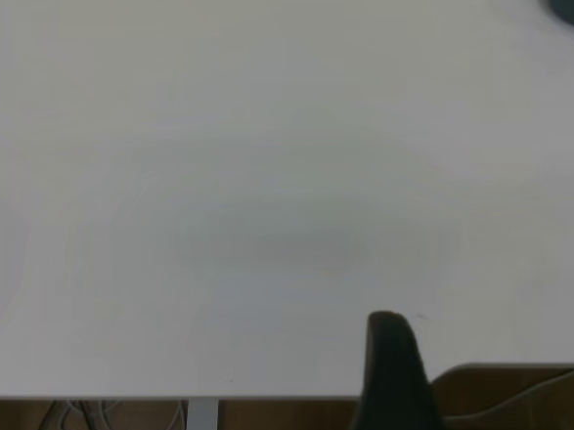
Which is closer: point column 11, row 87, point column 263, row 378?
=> point column 263, row 378
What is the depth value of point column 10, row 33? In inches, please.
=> 24.6
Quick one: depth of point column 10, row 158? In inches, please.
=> 22.2
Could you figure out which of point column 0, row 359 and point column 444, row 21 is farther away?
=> point column 444, row 21
